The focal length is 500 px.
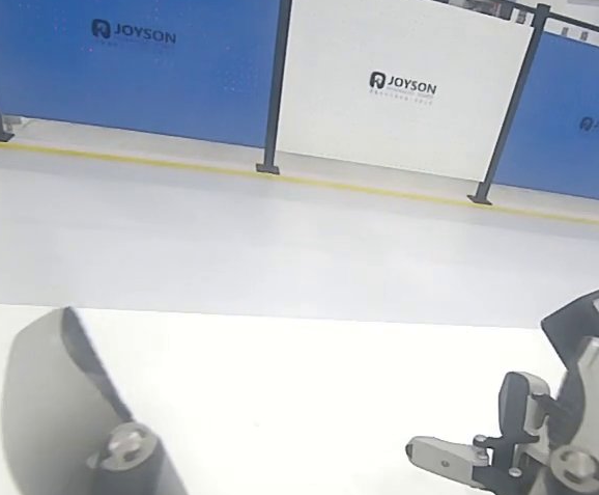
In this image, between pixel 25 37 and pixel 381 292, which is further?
pixel 25 37

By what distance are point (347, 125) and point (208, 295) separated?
5.500 ft

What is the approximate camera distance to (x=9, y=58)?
2.980 m

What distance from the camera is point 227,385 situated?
50.1 cm

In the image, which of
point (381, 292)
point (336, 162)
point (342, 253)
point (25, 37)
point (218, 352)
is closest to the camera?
point (218, 352)

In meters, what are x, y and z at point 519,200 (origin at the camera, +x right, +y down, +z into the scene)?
(1.622, -0.358, 3.602)

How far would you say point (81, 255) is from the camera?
207.8 cm

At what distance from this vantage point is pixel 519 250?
2.902 m

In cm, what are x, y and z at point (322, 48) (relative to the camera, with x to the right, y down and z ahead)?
(13.8, -109.8, 297.4)

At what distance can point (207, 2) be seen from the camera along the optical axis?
288.3 cm

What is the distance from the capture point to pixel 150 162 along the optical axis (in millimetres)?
3250

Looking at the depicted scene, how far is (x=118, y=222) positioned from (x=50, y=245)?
1.159 ft

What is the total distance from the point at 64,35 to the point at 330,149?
1.545 m

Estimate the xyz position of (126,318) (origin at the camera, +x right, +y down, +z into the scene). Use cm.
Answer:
(-19.5, 8.0, 58.2)

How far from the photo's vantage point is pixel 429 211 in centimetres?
326.2

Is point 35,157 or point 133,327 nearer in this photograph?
point 133,327

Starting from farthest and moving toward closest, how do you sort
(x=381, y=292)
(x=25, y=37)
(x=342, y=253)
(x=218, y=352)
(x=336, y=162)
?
(x=336, y=162), (x=25, y=37), (x=342, y=253), (x=381, y=292), (x=218, y=352)

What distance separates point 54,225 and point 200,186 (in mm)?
898

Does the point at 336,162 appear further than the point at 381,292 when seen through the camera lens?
Yes

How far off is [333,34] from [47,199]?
5.621ft

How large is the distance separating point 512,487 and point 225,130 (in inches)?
122.10

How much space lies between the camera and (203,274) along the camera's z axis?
82.15 inches

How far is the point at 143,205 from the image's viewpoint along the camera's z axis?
2629 millimetres
